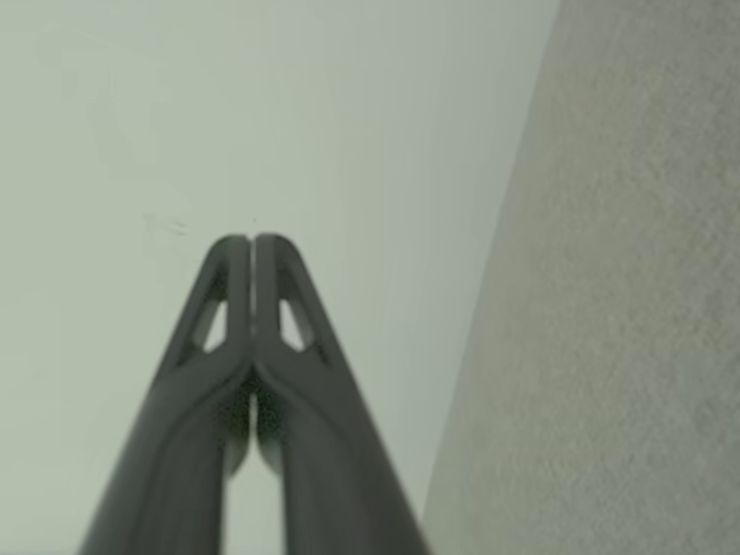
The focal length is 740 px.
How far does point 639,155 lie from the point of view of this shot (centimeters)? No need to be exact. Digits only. 29
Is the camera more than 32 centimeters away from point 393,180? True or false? True.
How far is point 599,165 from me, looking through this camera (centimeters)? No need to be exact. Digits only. 33
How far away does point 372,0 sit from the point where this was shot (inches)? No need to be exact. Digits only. 23
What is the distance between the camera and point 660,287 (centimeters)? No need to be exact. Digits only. 28
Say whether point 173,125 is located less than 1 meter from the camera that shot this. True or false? True.
